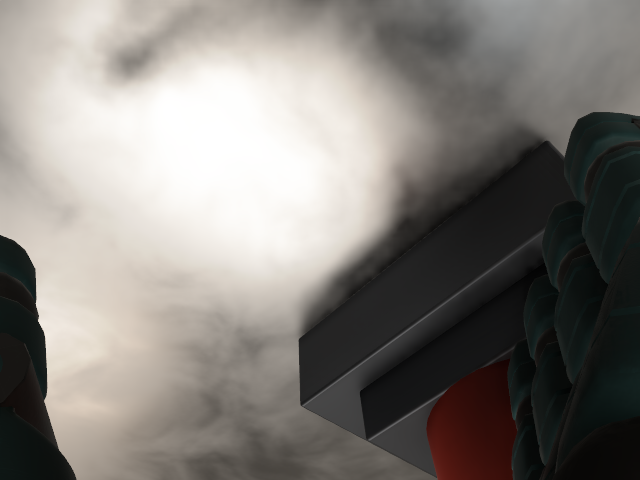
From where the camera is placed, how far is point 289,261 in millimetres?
289

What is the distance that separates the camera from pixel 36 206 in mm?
260

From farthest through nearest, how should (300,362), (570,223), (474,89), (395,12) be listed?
(300,362) → (474,89) → (395,12) → (570,223)

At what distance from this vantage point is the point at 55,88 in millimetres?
227

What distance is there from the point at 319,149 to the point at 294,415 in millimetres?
206

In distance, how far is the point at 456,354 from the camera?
0.24 metres

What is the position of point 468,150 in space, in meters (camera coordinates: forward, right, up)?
(0.255, 0.072, 0.043)

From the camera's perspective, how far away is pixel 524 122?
9.75 inches

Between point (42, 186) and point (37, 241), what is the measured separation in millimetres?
35

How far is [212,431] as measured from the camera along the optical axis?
1.232 ft

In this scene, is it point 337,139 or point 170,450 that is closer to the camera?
point 337,139

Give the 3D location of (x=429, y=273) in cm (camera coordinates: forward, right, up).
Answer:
(26.3, 5.5, -1.7)

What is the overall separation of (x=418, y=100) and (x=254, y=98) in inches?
2.91

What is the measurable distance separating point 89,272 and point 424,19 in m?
0.21

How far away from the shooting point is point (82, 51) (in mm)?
218

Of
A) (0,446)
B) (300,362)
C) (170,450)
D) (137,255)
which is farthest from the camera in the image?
(170,450)

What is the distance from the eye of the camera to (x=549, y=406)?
137 millimetres

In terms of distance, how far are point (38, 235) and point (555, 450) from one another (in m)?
0.26

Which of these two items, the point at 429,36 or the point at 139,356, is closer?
the point at 429,36

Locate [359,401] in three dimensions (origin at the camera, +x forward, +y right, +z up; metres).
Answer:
(0.284, 0.021, -0.087)

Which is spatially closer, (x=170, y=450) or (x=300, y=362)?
(x=300, y=362)

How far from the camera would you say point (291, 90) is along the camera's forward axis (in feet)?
0.76

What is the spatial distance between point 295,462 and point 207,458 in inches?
2.62
